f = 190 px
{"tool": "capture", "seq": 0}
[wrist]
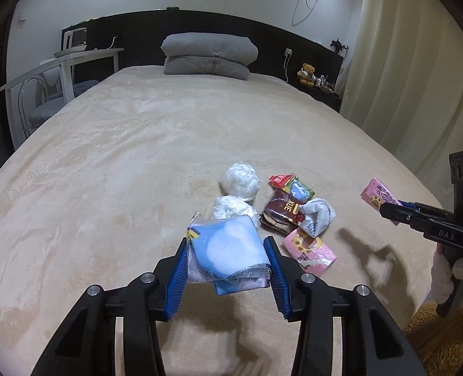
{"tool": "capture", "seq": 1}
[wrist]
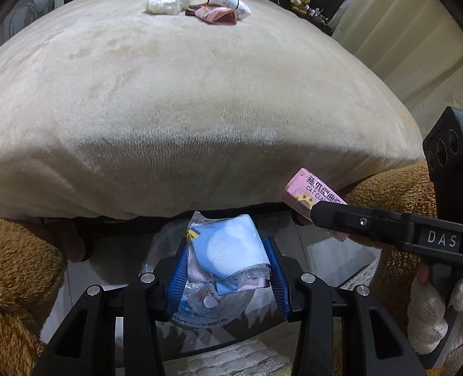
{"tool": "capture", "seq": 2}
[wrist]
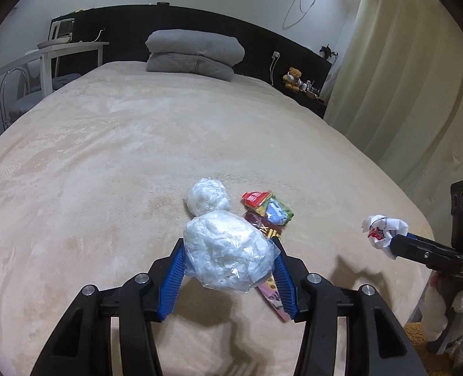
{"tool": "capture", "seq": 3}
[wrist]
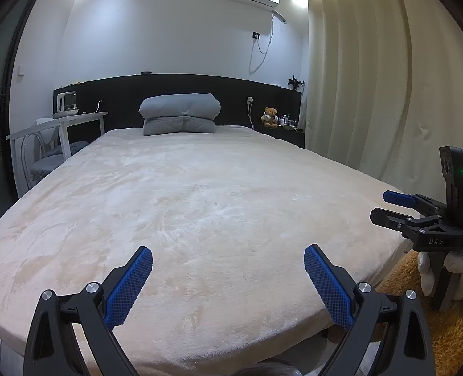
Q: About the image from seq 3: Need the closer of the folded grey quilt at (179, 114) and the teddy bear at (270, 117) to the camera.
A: folded grey quilt
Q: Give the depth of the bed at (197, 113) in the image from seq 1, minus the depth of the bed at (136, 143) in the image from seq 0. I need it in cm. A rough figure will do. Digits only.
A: -18
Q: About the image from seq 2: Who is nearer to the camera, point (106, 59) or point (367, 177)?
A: point (367, 177)
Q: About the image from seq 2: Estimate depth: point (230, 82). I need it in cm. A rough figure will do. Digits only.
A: 114
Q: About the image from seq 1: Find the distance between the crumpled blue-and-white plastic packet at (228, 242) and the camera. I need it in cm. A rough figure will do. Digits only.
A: 10
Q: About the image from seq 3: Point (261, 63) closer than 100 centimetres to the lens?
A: no
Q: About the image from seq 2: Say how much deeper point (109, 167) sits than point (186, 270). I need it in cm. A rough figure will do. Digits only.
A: 14
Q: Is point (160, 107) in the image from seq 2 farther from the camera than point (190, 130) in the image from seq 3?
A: no
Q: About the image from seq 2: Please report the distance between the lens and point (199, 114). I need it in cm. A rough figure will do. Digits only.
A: 48
